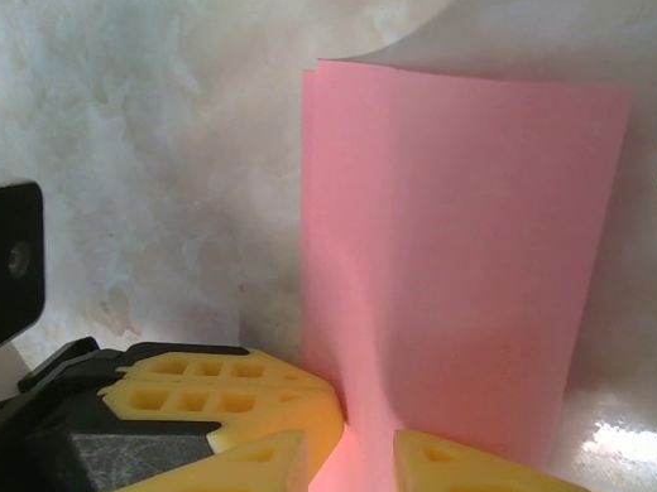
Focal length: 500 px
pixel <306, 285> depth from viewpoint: 0.147 metres
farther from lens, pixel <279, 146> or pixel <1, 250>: pixel <279, 146>
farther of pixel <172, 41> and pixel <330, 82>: pixel <172, 41>
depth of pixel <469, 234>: 0.104 metres
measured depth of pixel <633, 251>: 0.085 metres
